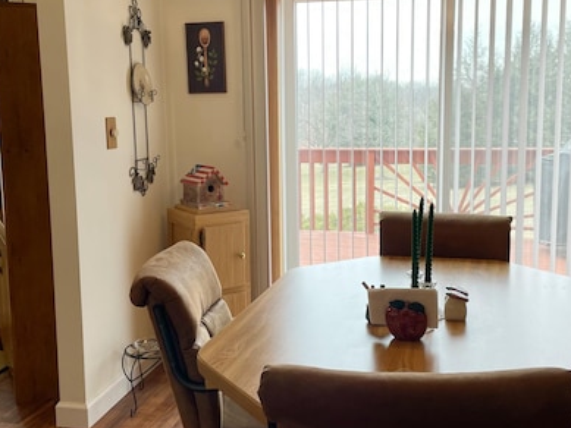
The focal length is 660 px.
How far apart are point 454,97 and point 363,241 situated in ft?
2.84

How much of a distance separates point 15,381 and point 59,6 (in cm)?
168

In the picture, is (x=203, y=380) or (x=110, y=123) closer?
(x=203, y=380)

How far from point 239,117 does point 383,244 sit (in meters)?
1.24

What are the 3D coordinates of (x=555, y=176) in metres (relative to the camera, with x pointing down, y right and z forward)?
(-0.18, 1.29, 3.13)

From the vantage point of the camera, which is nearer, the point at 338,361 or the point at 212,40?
the point at 338,361

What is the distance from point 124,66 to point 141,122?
313mm

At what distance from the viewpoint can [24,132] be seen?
284 cm

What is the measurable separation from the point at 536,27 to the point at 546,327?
74.6 inches

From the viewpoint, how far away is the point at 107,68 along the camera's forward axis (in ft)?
9.64

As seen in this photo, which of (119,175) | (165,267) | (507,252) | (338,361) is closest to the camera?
(338,361)

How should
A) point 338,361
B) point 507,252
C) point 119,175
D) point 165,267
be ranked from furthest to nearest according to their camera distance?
point 119,175 → point 507,252 → point 165,267 → point 338,361

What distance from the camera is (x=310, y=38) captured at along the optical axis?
3383 mm

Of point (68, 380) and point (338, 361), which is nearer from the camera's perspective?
point (338, 361)

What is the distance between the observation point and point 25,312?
9.79 ft

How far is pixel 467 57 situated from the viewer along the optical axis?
10.4ft

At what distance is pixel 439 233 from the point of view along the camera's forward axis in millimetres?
2595

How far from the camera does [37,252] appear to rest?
2.96m

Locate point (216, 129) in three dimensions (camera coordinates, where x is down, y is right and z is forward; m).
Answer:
(-0.46, -0.37, 3.56)

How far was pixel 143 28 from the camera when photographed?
3270 mm

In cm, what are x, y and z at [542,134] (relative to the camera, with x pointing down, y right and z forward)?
(-38, 122, 312)

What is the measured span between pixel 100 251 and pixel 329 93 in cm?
139

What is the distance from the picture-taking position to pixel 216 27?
3466mm
